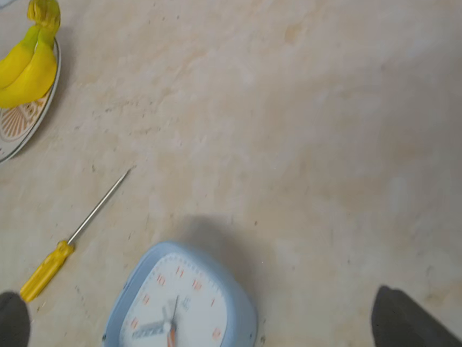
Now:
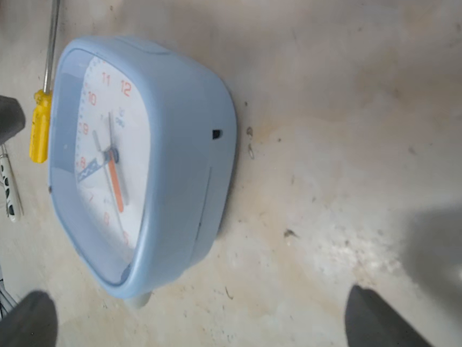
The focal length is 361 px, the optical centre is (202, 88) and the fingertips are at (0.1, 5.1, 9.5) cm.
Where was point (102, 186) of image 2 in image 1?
out of view
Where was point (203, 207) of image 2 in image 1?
out of view
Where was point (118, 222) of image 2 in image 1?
out of view
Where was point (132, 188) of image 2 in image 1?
out of view
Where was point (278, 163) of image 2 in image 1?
out of view
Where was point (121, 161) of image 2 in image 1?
[178, 333]
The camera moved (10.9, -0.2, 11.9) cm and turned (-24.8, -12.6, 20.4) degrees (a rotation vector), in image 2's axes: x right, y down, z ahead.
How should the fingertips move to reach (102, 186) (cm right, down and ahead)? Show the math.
Match in image 1: out of view, so can't triangulate
Depth ≈ 16.0 cm
Right of the camera ≈ -4.4 cm
Down from the camera ≈ 4.0 cm
From the fingertips = (right, down, depth) − fingertips = (-4.4, 4.0, 16.0) − (0.1, 5.1, 9.5) = (-4.5, -1.1, 6.5) cm
Between the fingers? no
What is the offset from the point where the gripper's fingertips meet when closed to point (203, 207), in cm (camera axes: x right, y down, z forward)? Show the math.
Match in image 1: out of view, so can't triangulate
Depth ≈ 13.1 cm
Right of the camera ≈ 0.0 cm
Down from the camera ≈ 4.0 cm
From the fingertips = (right, down, depth) − fingertips = (0.0, 4.0, 13.1) − (0.1, 5.1, 9.5) = (-0.1, -1.1, 3.6) cm
Between the fingers? no
